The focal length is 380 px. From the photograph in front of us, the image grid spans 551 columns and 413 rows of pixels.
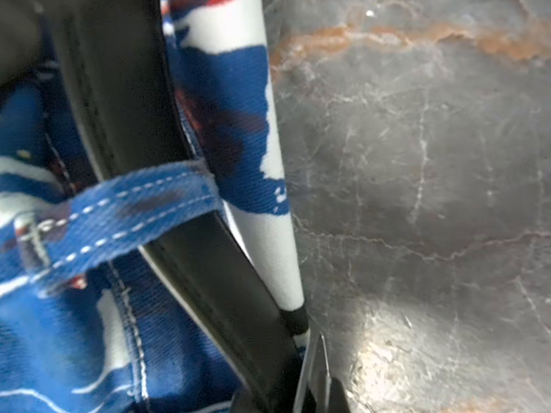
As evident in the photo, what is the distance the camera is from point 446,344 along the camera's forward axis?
0.110 meters

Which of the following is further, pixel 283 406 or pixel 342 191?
pixel 342 191

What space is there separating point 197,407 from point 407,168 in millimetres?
87

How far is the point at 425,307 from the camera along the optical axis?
10.9cm

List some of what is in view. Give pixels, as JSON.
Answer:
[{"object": "black belt", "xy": [215, 279]}]

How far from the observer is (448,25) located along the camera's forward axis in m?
0.093

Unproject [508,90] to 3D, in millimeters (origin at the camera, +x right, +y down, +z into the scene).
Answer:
(57, -26, 92)

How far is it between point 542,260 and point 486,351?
0.029 m

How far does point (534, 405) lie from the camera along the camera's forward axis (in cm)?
10.6

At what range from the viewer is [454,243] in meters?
0.103

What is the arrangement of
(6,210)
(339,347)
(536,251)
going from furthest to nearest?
(339,347) → (536,251) → (6,210)

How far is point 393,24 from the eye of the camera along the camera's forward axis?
3.79 inches

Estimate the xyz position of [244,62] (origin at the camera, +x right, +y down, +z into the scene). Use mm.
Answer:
(-8, -35, 98)

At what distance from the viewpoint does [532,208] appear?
3.75 inches

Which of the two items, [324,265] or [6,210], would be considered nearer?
[6,210]

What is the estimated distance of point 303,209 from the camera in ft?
0.376

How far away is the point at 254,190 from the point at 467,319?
2.72 inches
